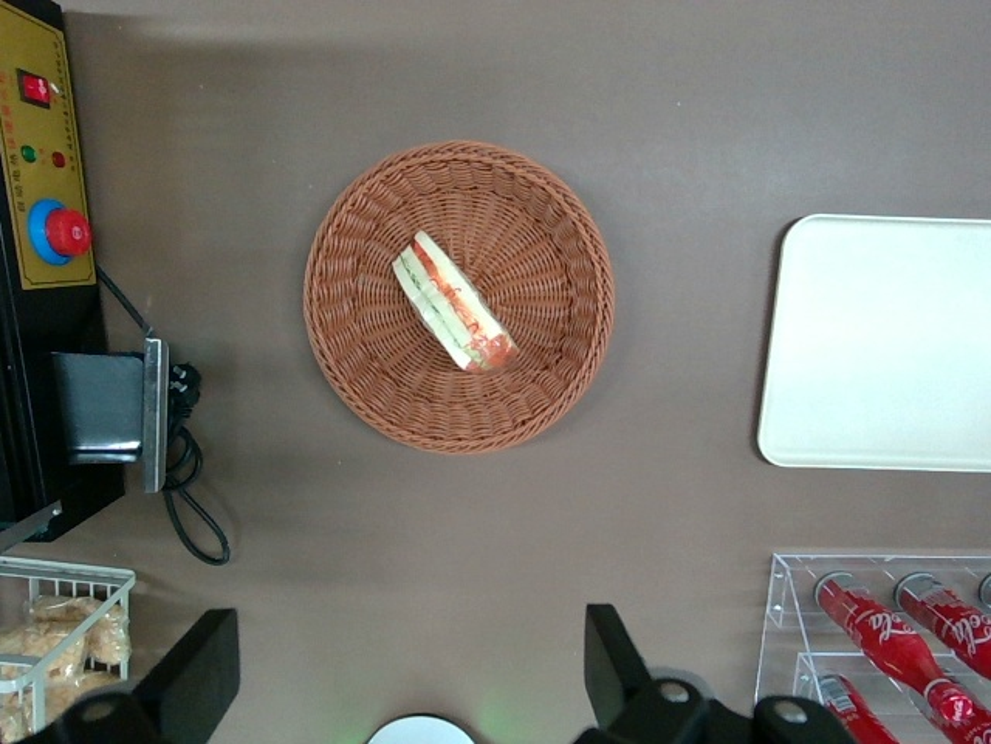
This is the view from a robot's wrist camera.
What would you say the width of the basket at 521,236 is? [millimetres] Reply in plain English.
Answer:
The basket at 521,236 is roughly 290 millimetres across.
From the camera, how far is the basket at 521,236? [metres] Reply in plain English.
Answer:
The estimated depth of the basket at 521,236 from the camera is 0.589 metres.
